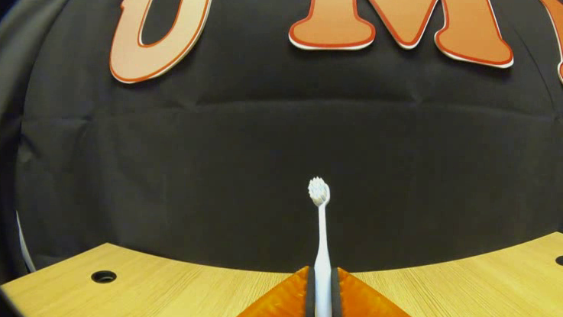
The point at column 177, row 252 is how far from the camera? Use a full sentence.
Seen from the camera, the point at column 177, row 252 lies at a depth of 43.3 cm.
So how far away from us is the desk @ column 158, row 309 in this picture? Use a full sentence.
Seen from the camera, the desk @ column 158, row 309 lies at a depth of 27.1 cm.
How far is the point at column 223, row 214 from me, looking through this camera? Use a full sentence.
The point at column 223, row 214 has a depth from the camera of 39.5 cm.
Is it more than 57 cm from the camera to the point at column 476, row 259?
nope
